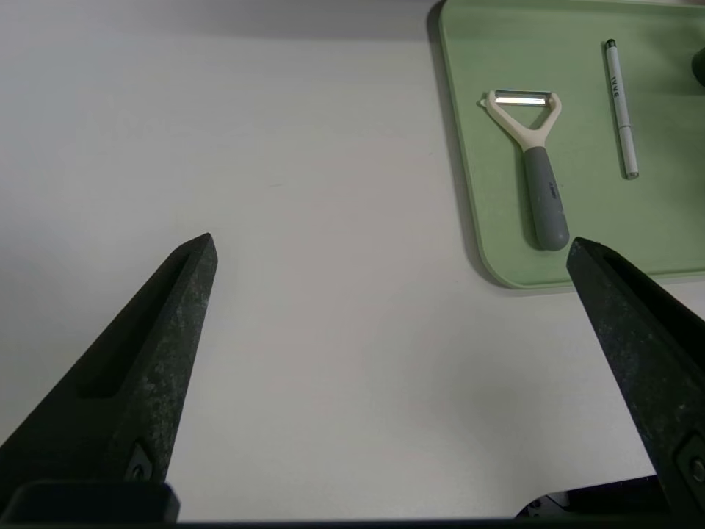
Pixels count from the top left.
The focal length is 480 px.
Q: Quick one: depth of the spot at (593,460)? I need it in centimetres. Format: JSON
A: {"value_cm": 33.4}
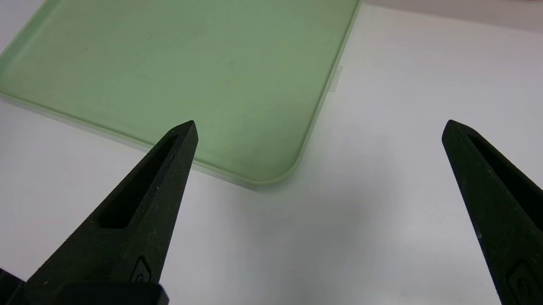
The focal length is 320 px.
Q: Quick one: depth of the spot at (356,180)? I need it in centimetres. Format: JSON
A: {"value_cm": 26.6}
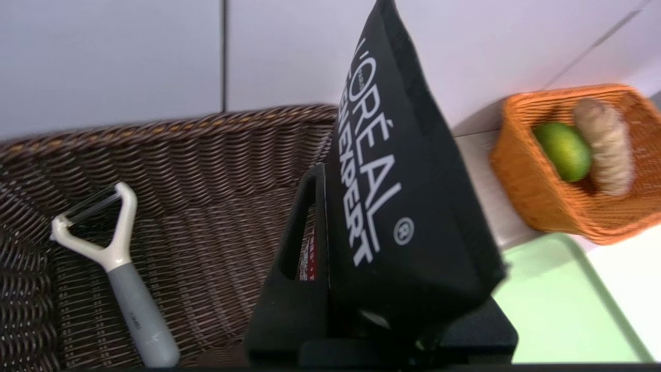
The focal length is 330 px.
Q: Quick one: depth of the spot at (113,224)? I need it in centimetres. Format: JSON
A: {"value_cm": 29.2}
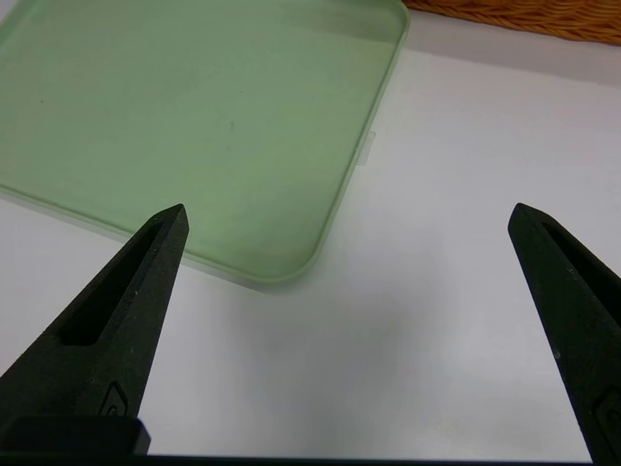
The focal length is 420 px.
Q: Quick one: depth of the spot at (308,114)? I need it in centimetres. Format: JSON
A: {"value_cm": 32.9}
